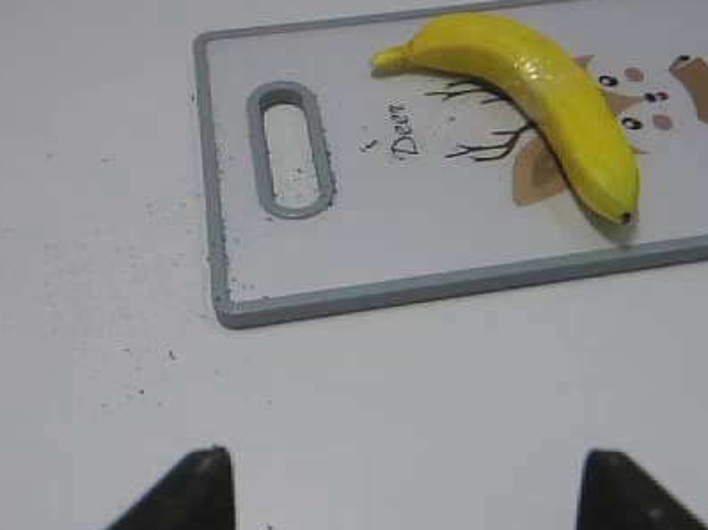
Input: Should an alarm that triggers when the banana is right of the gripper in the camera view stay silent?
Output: no
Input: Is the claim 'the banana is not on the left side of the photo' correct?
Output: yes
